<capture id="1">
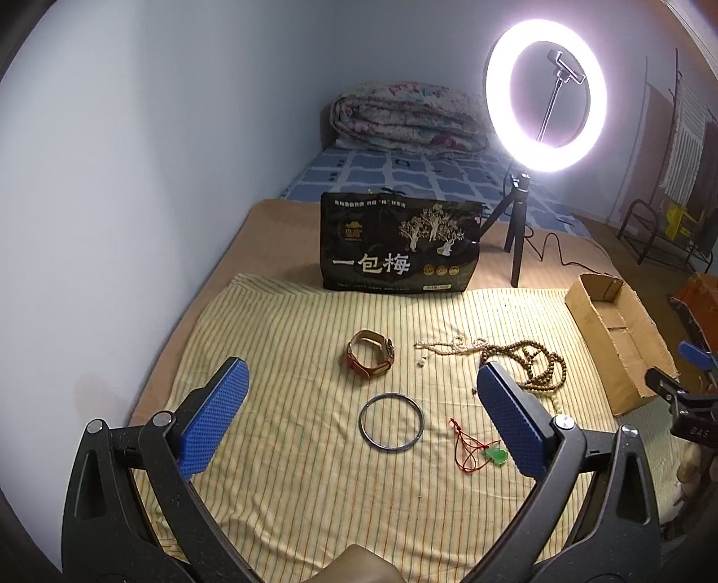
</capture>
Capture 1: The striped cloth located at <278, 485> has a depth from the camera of 21.7 cm.
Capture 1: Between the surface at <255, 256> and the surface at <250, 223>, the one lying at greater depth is the surface at <250, 223>.
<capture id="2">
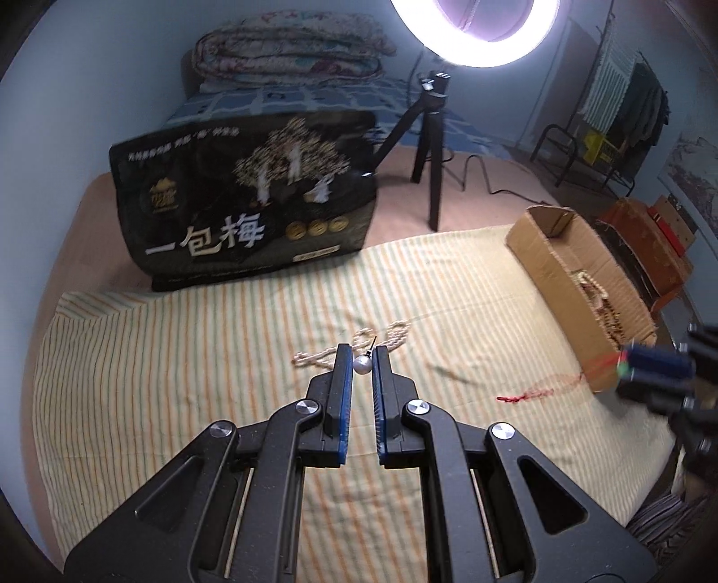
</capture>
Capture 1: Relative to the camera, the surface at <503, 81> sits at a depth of 26.1 cm.
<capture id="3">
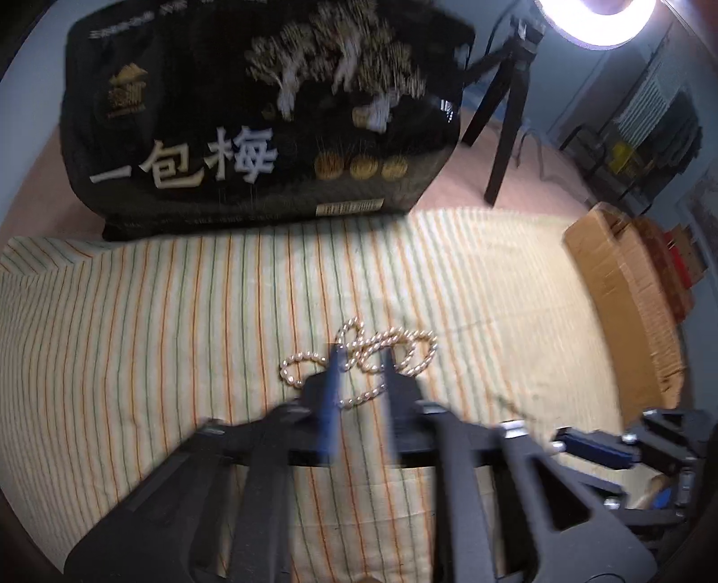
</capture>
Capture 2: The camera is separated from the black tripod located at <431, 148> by 30.1 cm.
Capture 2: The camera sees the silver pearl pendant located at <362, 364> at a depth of 11.9 cm.
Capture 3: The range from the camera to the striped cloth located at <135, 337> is 11.1 cm.
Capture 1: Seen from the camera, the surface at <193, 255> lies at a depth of 40.2 cm.
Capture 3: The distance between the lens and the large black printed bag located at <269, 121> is 11.8 cm.
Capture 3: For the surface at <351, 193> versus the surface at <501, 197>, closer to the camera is the surface at <351, 193>.
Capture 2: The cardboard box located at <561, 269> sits 25.8 cm from the camera.
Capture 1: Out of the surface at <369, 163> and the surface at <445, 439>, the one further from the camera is the surface at <369, 163>.
